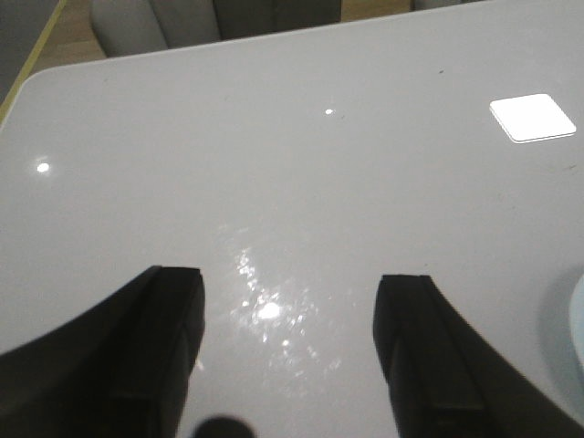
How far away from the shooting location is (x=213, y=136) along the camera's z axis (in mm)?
579

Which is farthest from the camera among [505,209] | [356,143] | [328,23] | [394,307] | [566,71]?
[328,23]

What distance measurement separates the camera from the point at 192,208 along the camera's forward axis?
0.497 metres

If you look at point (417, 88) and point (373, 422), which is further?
point (417, 88)

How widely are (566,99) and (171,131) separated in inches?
19.75

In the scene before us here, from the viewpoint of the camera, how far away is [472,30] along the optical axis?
690mm

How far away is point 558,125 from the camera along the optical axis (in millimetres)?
527

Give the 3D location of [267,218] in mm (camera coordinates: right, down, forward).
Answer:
(-27, 21, 475)

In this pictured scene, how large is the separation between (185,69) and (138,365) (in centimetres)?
67.1

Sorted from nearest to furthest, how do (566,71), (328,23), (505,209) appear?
1. (505,209)
2. (566,71)
3. (328,23)

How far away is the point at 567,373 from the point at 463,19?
1.844 feet

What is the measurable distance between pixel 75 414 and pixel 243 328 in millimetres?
334

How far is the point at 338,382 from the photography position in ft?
1.162

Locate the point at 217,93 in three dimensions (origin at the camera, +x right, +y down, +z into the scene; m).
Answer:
(-0.108, -0.151, 0.644)

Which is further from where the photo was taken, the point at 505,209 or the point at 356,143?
the point at 356,143

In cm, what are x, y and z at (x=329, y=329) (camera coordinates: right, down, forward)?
(3.2, 11.2, 38.4)

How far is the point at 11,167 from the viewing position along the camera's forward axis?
1.890 feet

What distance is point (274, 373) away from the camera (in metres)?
0.364

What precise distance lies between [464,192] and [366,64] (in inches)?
10.82

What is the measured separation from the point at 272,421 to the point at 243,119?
378mm

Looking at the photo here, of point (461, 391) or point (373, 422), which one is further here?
point (373, 422)

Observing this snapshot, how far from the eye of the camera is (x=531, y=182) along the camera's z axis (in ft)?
1.547

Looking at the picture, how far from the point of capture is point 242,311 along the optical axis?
1.327 feet
